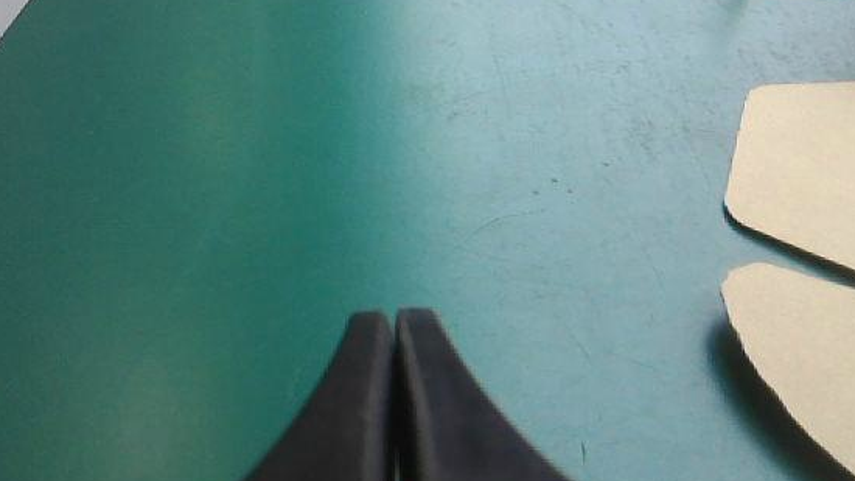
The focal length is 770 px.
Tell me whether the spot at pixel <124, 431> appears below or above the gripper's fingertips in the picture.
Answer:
below
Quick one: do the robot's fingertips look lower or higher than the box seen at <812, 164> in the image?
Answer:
lower
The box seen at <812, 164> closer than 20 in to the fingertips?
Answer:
yes
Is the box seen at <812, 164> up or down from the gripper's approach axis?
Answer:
down
